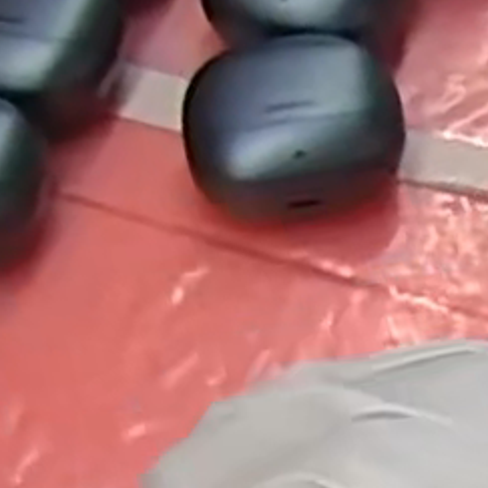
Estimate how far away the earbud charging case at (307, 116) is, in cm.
35.1
